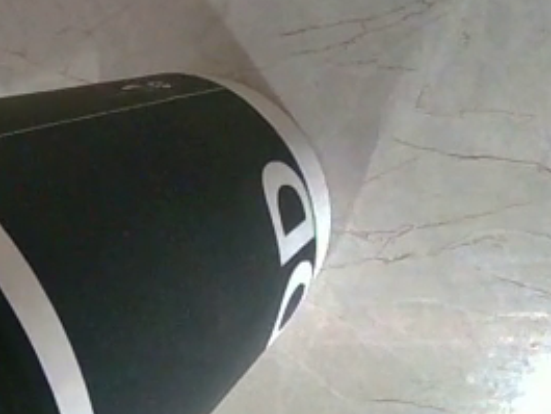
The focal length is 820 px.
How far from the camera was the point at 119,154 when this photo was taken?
12.3 cm

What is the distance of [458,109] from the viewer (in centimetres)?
16.4

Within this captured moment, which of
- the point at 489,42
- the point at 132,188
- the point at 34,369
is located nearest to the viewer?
the point at 34,369

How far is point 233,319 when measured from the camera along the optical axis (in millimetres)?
134

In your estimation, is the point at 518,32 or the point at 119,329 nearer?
the point at 119,329

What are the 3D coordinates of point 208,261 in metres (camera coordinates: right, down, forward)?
(-0.011, 0.008, 0.127)

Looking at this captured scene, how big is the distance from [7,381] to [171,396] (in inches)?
1.32

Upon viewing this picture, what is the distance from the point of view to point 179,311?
0.118 m

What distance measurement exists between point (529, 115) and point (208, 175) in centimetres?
6.1

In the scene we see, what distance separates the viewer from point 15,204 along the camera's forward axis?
0.100 meters

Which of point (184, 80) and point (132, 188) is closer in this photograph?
point (132, 188)

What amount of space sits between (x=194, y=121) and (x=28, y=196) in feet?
0.159

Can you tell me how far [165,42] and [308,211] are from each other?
55 mm

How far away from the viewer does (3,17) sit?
0.693 ft

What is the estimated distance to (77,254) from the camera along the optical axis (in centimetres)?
10.3

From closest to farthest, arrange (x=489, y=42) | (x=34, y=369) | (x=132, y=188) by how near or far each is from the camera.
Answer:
(x=34, y=369)
(x=132, y=188)
(x=489, y=42)

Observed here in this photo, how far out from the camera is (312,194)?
17.2cm

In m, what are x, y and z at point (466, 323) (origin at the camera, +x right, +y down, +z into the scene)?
(0.039, 0.024, 0.176)

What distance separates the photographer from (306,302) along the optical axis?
0.193 m

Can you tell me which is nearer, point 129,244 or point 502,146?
point 129,244

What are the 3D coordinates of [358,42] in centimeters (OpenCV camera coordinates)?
(1.6, -3.2, 16.9)

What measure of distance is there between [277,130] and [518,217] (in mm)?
49

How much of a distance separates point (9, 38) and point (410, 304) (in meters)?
0.123
